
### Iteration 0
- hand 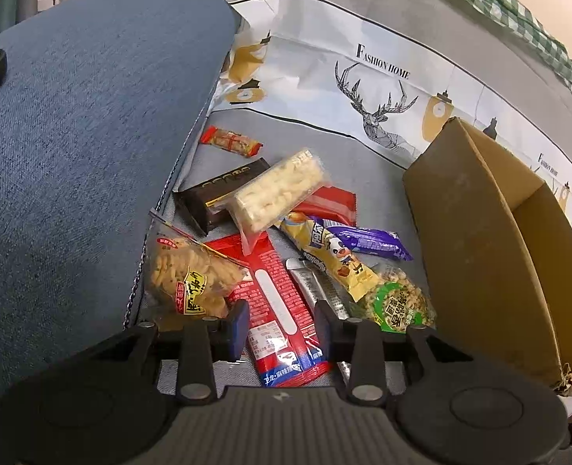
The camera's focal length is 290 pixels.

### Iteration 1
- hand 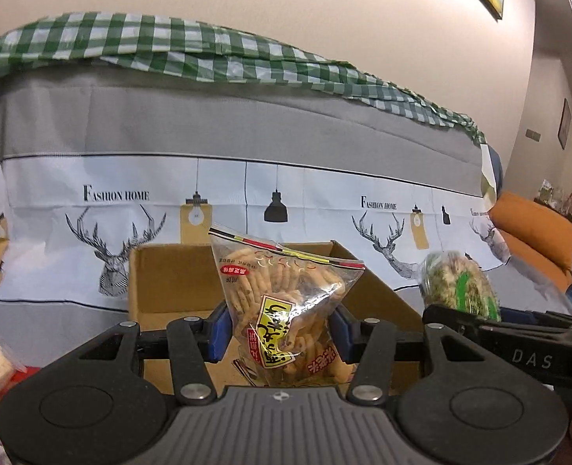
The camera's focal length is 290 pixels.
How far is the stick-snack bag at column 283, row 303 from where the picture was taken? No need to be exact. The depth is 13 cm.
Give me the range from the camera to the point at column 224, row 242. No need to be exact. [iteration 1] 16 cm or so.
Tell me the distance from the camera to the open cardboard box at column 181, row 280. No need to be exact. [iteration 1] 33 cm or so.
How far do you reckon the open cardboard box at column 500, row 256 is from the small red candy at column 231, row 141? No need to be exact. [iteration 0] It comes to 32 cm.
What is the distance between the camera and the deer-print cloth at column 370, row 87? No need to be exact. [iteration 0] It's 50 cm away.
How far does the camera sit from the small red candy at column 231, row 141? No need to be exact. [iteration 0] The camera is 33 cm from the small red candy at column 231, row 141.
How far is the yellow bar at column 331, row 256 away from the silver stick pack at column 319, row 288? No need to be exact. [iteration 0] Roughly 3 cm in a straight line.
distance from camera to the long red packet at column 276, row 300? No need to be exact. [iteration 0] Approximately 23 cm.
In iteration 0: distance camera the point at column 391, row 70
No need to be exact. I'd estimate 48 cm.
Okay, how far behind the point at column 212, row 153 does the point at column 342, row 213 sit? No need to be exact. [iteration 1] Roughly 16 cm farther from the camera.
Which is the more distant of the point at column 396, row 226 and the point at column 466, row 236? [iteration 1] The point at column 466, row 236 is farther.
